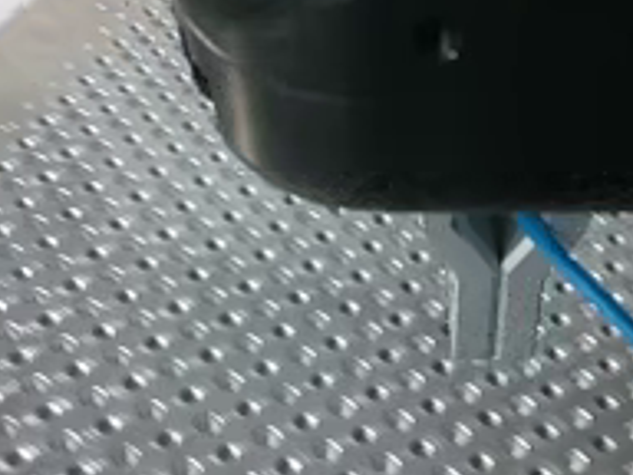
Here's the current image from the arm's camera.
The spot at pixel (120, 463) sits 32.5 centimetres from the camera.
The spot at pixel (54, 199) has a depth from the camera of 42.8 centimetres.
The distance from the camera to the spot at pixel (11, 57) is 52.1 centimetres.
